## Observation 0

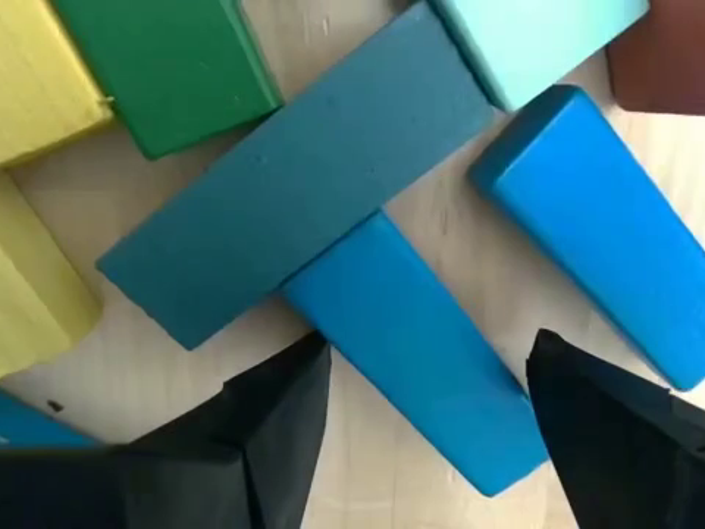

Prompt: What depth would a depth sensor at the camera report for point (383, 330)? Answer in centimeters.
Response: The depth is 9.5 centimetres.

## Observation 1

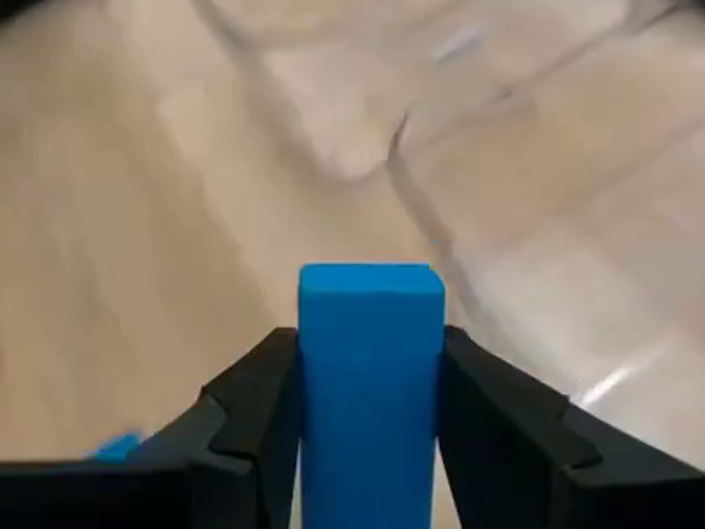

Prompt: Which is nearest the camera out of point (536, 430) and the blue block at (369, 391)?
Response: Closer: point (536, 430)

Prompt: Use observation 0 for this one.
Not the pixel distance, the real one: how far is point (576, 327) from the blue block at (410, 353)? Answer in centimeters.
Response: 4.8 centimetres or so.

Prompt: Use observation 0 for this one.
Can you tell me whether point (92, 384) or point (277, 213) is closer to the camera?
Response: It's point (277, 213).

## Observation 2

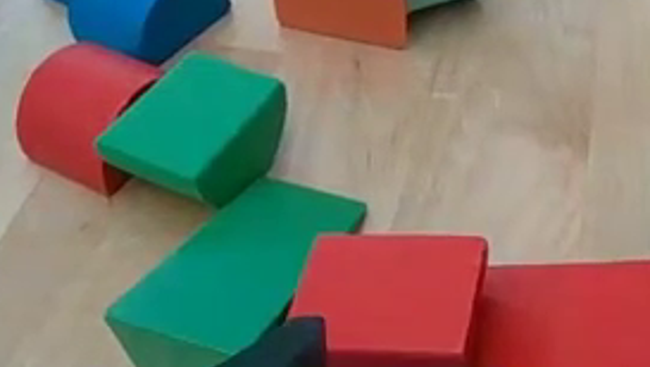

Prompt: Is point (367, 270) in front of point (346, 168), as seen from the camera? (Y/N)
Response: Y

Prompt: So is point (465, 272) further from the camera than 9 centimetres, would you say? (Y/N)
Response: Y

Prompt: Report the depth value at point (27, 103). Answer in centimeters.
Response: Its depth is about 21.1 centimetres.

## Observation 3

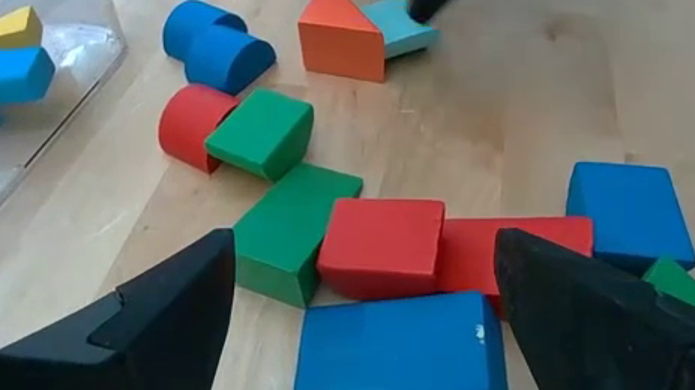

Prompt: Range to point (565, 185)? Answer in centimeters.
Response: 19.6 centimetres.

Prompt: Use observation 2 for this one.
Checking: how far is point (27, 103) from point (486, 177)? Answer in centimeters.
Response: About 11.8 centimetres.

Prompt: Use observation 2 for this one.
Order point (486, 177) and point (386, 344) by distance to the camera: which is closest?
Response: Point (386, 344) is closer.

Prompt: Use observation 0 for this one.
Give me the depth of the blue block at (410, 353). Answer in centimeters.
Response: Roughly 9.7 centimetres from the viewpoint.

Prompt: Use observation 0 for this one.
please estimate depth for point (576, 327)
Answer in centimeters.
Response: I'd estimate 11.6 centimetres.

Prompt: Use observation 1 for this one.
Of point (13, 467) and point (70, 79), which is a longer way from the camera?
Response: My answer is point (70, 79).

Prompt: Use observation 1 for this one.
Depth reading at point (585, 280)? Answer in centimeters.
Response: The depth is 26.2 centimetres.

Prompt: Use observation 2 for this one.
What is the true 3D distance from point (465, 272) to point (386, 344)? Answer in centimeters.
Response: Around 2.1 centimetres.

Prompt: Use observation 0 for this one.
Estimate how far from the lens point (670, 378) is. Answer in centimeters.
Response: It's roughly 10.5 centimetres from the lens.

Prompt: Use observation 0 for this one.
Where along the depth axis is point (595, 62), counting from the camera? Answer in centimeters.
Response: Roughly 9.4 centimetres.

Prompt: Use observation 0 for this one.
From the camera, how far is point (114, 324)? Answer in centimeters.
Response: 10.6 centimetres, roughly.

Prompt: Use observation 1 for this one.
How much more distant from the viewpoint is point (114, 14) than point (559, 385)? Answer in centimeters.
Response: About 22.1 centimetres further away.

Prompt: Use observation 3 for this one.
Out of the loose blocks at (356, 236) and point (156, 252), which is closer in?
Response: The loose blocks at (356, 236) is nearer.

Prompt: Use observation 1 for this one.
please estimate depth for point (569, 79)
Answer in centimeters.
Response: Approximately 32.6 centimetres.

